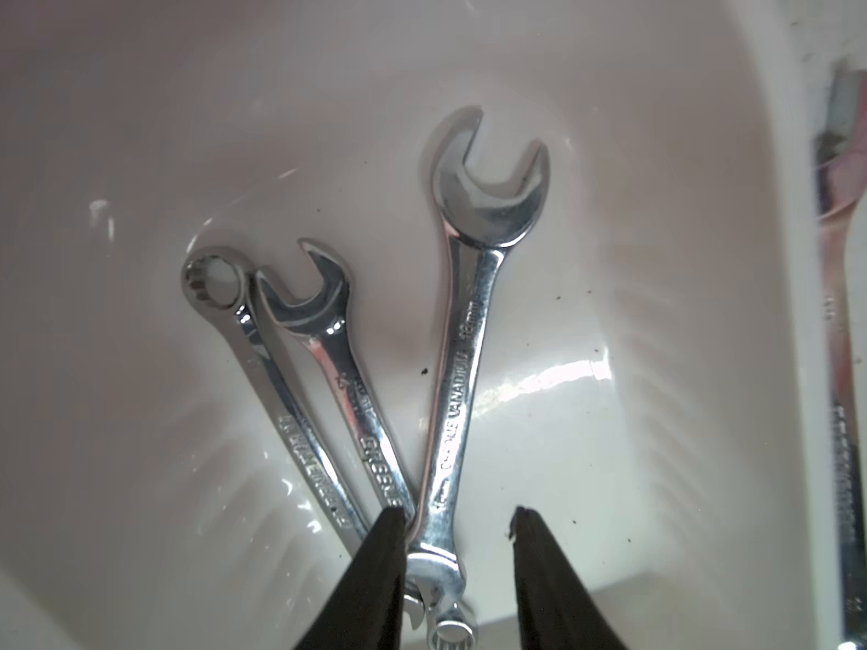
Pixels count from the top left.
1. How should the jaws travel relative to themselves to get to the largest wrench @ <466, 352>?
0.3 centimetres right / 2.1 centimetres up / 4.9 centimetres forward.
